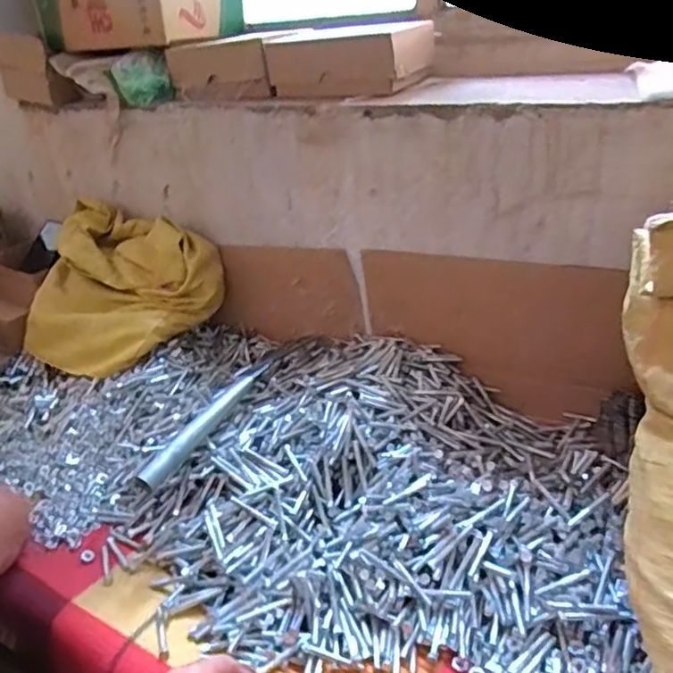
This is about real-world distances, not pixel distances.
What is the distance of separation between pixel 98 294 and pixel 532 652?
0.766m

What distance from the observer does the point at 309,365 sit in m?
0.842

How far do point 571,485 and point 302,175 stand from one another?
484mm

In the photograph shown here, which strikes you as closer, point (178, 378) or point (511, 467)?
point (511, 467)

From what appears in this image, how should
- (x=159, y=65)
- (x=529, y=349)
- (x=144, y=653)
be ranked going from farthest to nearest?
(x=159, y=65) → (x=529, y=349) → (x=144, y=653)

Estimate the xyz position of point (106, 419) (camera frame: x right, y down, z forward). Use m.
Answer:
(-0.313, 0.112, 0.817)

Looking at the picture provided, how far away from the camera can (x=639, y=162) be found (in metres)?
0.571

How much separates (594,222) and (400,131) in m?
0.231

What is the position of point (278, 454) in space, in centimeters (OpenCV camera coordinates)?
(-6.6, 13.3, 67.7)

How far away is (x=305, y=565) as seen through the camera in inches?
23.55

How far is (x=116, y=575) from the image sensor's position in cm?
65.1

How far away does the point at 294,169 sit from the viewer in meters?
0.770

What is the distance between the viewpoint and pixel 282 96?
77.7 centimetres

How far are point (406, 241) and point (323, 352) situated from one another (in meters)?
0.213

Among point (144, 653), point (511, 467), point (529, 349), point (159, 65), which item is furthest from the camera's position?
point (159, 65)

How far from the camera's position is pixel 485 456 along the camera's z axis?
673mm

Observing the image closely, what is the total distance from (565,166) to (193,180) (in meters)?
0.520

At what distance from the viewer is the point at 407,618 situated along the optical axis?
1.832 ft

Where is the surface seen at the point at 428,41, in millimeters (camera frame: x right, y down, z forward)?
(115, -369, 750)

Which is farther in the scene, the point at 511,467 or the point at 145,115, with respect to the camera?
the point at 145,115

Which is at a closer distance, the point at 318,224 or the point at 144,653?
the point at 144,653

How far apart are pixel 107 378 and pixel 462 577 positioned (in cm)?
55.4

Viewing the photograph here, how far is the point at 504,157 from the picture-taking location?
2.068ft
